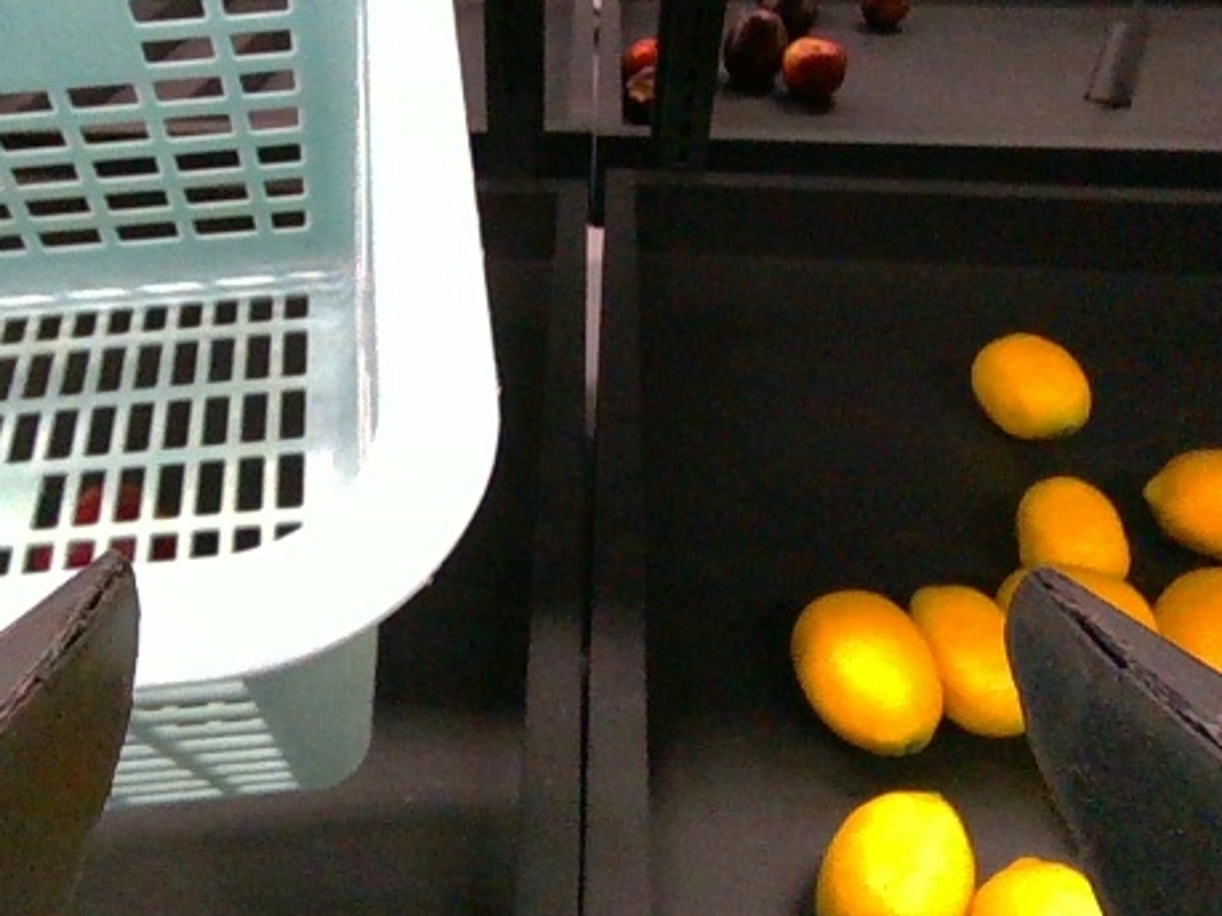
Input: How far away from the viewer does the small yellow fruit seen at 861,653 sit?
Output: 488 mm
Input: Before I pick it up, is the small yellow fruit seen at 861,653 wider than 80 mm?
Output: No
